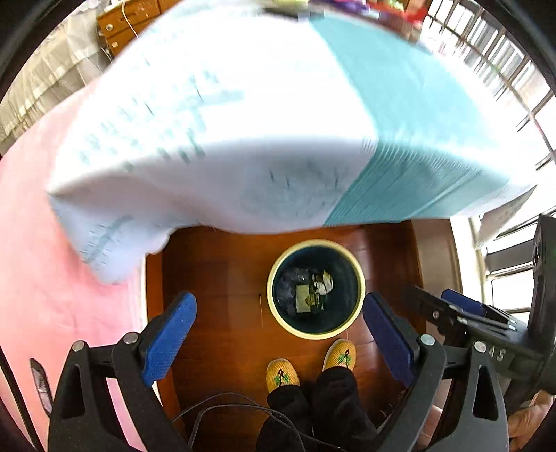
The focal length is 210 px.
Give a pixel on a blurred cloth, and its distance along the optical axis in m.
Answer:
(243, 122), 0.104 m

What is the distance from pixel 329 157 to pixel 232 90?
0.076m

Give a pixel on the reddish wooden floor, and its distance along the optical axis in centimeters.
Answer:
(222, 278), 72.9 centimeters

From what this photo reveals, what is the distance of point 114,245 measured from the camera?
164mm

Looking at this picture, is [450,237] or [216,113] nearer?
[216,113]

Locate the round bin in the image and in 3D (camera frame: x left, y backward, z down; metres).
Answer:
(315, 289), at (-0.126, -0.688, 0.177)

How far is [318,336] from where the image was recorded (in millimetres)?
455

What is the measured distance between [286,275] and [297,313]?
132 mm

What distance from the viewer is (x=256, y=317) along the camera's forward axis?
27.67 inches

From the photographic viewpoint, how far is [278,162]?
112 mm

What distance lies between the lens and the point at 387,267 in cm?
77.2

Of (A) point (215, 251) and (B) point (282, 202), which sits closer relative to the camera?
(B) point (282, 202)

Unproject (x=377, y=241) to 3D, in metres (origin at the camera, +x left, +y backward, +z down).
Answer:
(-0.404, -0.798, 0.024)

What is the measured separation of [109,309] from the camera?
0.260m

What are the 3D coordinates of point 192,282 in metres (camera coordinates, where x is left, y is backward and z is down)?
(0.306, -0.716, 0.167)

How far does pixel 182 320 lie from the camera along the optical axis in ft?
0.296

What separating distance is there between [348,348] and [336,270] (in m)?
0.300

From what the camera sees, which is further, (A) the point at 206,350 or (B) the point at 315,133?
(A) the point at 206,350

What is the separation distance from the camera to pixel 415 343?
0.064 m

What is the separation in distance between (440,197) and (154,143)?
0.239m
